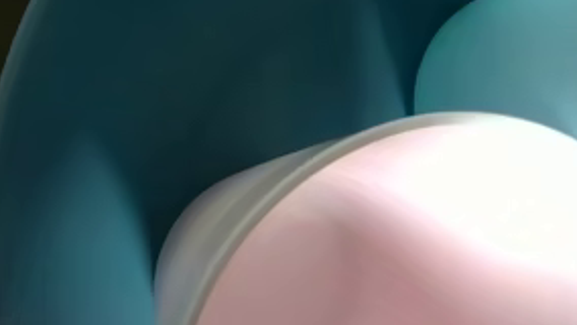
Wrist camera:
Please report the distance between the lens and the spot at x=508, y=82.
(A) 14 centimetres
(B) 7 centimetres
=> A
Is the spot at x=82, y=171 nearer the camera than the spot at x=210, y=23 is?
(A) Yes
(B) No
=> A
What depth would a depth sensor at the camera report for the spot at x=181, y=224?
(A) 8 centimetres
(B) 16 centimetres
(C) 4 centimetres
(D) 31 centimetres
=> B
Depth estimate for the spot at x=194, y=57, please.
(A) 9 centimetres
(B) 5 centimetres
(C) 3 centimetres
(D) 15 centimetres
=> D
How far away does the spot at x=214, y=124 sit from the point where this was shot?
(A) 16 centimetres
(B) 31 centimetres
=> A
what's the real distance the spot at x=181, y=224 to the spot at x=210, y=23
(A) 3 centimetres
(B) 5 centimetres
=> B
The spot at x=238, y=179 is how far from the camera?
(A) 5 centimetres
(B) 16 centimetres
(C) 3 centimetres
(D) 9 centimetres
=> B
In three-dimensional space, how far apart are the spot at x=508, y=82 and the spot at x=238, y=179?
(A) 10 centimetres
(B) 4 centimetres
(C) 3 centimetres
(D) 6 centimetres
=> D
